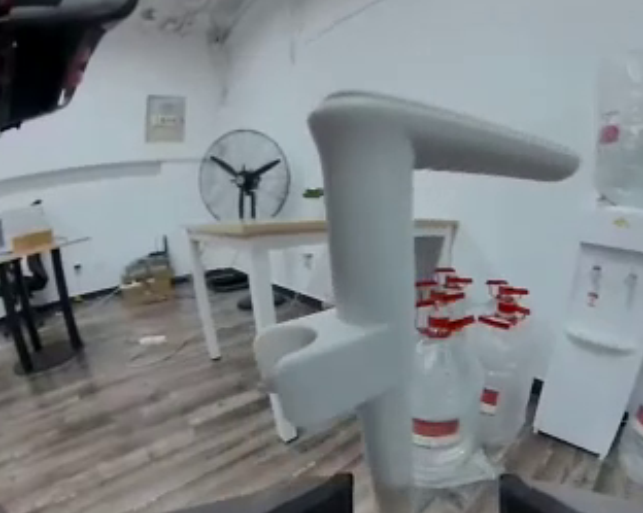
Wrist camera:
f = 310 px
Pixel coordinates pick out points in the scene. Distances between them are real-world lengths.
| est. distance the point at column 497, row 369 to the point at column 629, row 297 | 46 centimeters |
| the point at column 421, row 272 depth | 160 centimeters |
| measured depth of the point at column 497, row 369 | 77 centimeters |
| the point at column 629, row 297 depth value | 59 centimeters |
